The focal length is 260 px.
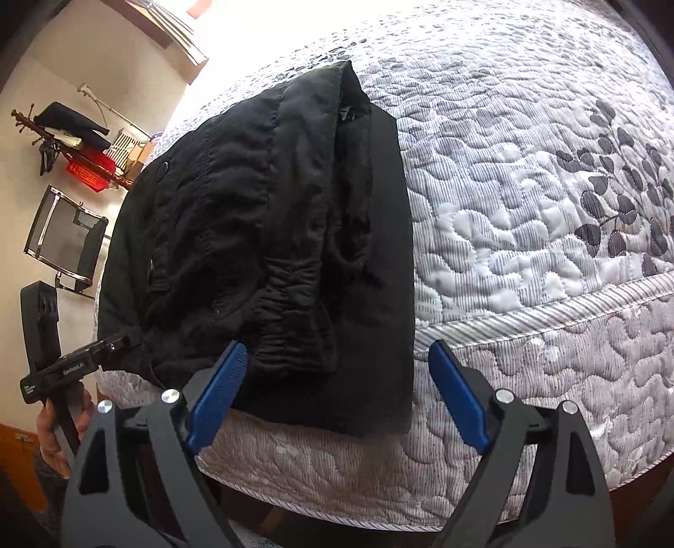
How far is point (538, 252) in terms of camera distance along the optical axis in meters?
0.125

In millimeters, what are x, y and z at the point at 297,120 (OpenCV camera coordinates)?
(-21, -80, 114)

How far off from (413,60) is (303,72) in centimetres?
20.2

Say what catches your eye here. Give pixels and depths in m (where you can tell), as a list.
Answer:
- bed (548, 211): 0.123 m
- cluttered rack (84, 152)
- mesh chair (63, 240)

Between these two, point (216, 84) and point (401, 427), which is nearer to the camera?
point (401, 427)

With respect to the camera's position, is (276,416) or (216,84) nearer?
(276,416)

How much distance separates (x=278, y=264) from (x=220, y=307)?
0.151 ft

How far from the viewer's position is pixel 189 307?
145 millimetres

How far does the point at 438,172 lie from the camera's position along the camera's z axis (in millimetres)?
162

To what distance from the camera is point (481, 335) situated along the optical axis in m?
0.131

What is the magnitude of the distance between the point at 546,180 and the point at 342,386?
0.606 feet

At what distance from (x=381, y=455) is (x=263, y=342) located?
0.100 meters

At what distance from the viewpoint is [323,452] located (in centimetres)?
14.5

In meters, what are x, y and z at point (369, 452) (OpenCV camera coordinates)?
(0.019, 0.109, 0.134)

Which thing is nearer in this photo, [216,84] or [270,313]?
[270,313]

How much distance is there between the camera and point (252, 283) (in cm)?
12.9

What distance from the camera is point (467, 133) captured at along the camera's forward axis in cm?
15.8

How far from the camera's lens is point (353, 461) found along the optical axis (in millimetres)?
135
